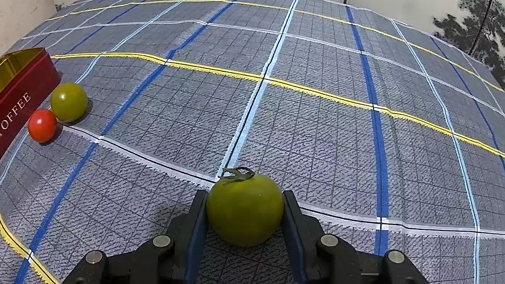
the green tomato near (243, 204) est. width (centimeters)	3.5
